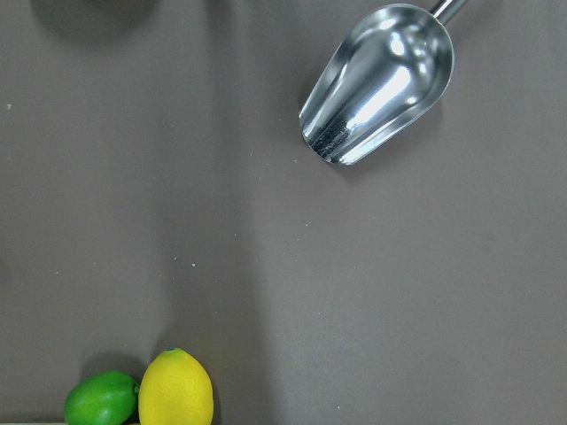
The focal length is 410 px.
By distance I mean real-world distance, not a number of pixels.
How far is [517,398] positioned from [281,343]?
231mm

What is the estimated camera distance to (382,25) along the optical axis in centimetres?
35.8

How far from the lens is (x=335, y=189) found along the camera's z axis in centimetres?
39.4

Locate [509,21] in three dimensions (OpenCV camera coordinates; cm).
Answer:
(21.0, -17.7, 38.0)

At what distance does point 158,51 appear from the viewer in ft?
1.316

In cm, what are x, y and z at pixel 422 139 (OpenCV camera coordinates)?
(13.0, -6.8, 38.8)

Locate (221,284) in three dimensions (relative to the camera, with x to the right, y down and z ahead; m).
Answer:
(-0.062, 0.072, 0.403)

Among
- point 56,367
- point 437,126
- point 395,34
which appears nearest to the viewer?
point 395,34

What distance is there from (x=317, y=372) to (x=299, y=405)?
37 millimetres

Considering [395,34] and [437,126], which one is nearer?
[395,34]

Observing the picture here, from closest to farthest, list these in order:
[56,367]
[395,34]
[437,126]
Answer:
[395,34], [437,126], [56,367]

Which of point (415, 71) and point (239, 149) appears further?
point (239, 149)

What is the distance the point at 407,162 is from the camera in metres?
0.389

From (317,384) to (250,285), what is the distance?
0.383ft

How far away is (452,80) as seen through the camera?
1.262 feet

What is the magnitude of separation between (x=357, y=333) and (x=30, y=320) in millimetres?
330

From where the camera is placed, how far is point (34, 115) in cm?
41.0

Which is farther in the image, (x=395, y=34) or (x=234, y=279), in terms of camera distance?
(x=234, y=279)

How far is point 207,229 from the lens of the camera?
1.319 feet

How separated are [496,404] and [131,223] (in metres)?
0.394

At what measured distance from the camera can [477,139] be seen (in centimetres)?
38.5

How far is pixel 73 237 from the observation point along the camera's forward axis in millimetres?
411

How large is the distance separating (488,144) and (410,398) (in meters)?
0.253
